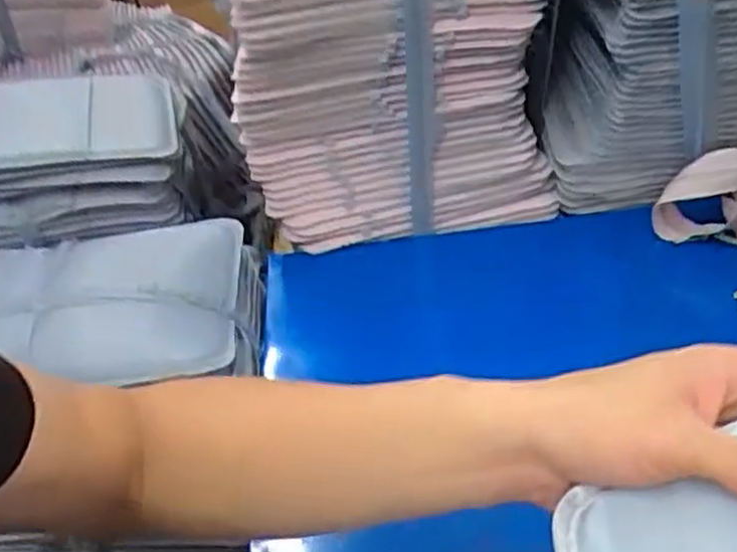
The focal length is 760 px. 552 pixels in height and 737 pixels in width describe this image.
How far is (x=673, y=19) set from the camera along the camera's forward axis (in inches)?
26.31

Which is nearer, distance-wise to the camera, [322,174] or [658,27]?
[658,27]

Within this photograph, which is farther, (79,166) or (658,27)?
(79,166)

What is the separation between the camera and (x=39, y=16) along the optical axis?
1199 mm

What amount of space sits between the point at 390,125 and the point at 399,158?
3.5 centimetres

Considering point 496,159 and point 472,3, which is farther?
point 496,159

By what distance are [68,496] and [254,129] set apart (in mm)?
465

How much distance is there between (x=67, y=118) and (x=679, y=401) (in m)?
0.758

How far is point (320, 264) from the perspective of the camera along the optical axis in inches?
31.77

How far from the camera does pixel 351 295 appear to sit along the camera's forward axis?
2.689 feet

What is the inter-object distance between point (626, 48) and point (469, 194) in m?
0.206

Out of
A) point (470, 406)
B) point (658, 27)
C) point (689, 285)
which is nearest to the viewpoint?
point (470, 406)

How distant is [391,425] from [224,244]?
38.0cm

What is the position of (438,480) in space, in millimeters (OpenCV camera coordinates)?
(33, 94, 344)

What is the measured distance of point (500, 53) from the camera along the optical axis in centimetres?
71.4

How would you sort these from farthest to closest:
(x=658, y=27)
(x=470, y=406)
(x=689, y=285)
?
(x=689, y=285) > (x=658, y=27) > (x=470, y=406)

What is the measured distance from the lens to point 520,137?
768mm

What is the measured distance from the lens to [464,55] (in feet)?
2.325

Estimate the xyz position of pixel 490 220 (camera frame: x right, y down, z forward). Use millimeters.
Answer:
(130, -59, 796)

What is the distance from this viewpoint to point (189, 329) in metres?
0.611

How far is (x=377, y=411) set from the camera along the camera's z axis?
1.178 ft

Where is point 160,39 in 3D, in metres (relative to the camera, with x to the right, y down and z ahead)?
(-0.314, -0.359, 1.192)

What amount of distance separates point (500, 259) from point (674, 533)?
52.3 cm
